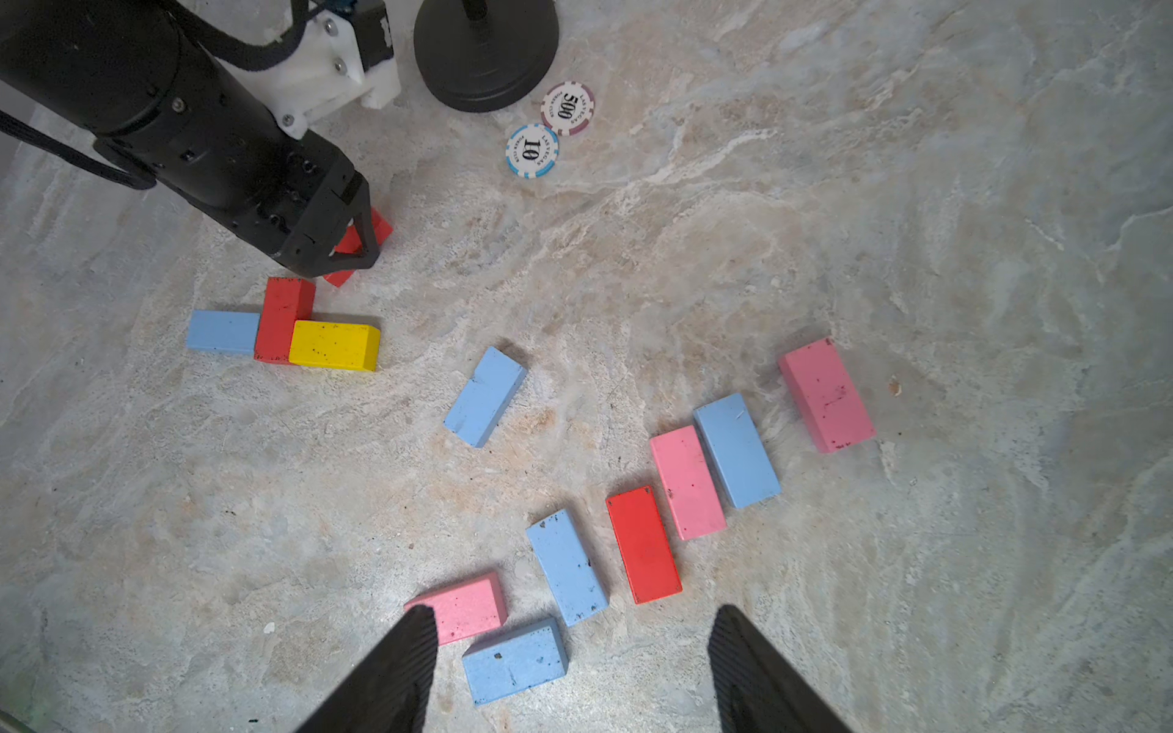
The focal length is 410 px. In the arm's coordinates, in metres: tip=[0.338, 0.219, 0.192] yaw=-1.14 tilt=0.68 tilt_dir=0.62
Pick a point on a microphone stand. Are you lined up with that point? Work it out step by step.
Microphone stand: pixel (486, 54)
Where the gripper would land if lowered straight down: (610, 529)
Error right in the picture ≈ -0.089 m
Error up in the picture ≈ 0.317 m
Picture right, in the arm's axes = (cos(yaw), sin(yaw)) = (cos(-1.14), sin(-1.14)) = (0.418, -0.909)
Picture up, in the arm's axes = (-sin(yaw), cos(yaw)) = (0.909, 0.418)
Move = error right × picture right + error up × picture up = -0.089 × (0.418, -0.909) + 0.317 × (0.909, 0.418) = (0.251, 0.213) m
New position = tip + move = (0.338, 0.219) + (0.251, 0.213) = (0.589, 0.432) m
Distance to move = √(0.251² + 0.213²) = 0.329 m
Lined up (within 0.02 m)? 0.329 ≥ 0.02, so no
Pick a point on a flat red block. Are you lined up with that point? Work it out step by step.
Flat red block: pixel (643, 545)
Where the gripper would land if lowered straight down: (610, 529)
Error right in the picture ≈ 0.019 m
Error up in the picture ≈ -0.008 m
Picture right, in the arm's axes = (cos(yaw), sin(yaw)) = (cos(-1.14), sin(-1.14)) = (0.418, -0.909)
Picture up, in the arm's axes = (-sin(yaw), cos(yaw)) = (0.909, 0.418)
Move = error right × picture right + error up × picture up = 0.019 × (0.418, -0.909) + (-0.008) × (0.909, 0.418) = (0.001, -0.021) m
New position = tip + move = (0.338, 0.219) + (0.001, -0.021) = (0.339, 0.198) m
Distance to move = √(0.001² + (-0.021)²) = 0.021 m
Lined up (within 0.02 m)? 0.021 ≥ 0.02, so no
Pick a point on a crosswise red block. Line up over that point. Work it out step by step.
Crosswise red block: pixel (282, 318)
Where the gripper would land if lowered straight down: (610, 529)
Error right in the picture ≈ -0.243 m
Error up in the picture ≈ 0.135 m
Picture right, in the arm's axes = (cos(yaw), sin(yaw)) = (cos(-1.14), sin(-1.14)) = (0.418, -0.909)
Picture up, in the arm's axes = (-sin(yaw), cos(yaw)) = (0.909, 0.418)
Move = error right × picture right + error up × picture up = -0.243 × (0.418, -0.909) + 0.135 × (0.909, 0.418) = (0.021, 0.277) m
New position = tip + move = (0.338, 0.219) + (0.021, 0.277) = (0.359, 0.496) m
Distance to move = √(0.021² + 0.277²) = 0.278 m
Lined up before moving (within 0.02 m)? 0.278 ≥ 0.02, so no
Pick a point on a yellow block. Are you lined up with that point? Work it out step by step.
Yellow block: pixel (333, 346)
Where the gripper would land if lowered straight down: (610, 529)
Error right in the picture ≈ -0.198 m
Error up in the picture ≈ 0.113 m
Picture right, in the arm's axes = (cos(yaw), sin(yaw)) = (cos(-1.14), sin(-1.14)) = (0.418, -0.909)
Picture up, in the arm's axes = (-sin(yaw), cos(yaw)) = (0.909, 0.418)
Move = error right × picture right + error up × picture up = -0.198 × (0.418, -0.909) + 0.113 × (0.909, 0.418) = (0.020, 0.227) m
New position = tip + move = (0.338, 0.219) + (0.020, 0.227) = (0.358, 0.446) m
Distance to move = √(0.020² + 0.227²) = 0.228 m
Lined up (within 0.02 m)? 0.228 ≥ 0.02, so no
